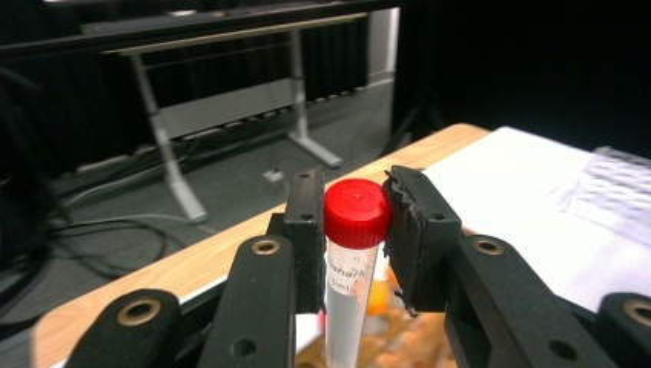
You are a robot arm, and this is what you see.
Which one is deeper in the image, the surface at <582, 272> or the surface at <212, 299>? Answer in JSON.
Answer:
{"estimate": "surface at <582, 272>"}
How far is the surface at <171, 170> from where the picture was taken, in inches? Answer in JSON.
Answer:
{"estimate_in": 62.5}
Find the depth of the surface at <192, 40>. Use inches. Answer in JSON.
Answer:
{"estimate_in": 44.3}
Say the depth of the surface at <396, 117>. Use inches. Answer in JSON.
Answer:
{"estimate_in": 65.2}
Which has more distance from the camera: the surface at <481, 282> or the surface at <581, 117>? Answer in JSON.
Answer:
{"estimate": "surface at <581, 117>"}
How far from the surface at <192, 40> is the surface at <171, 170>, in inches? Answer in JSON.
Answer:
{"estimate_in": 27.2}
what is distance between the surface at <396, 117> and the surface at <581, 117>
Use inches. Answer in JSON.
Answer:
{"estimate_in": 30.9}
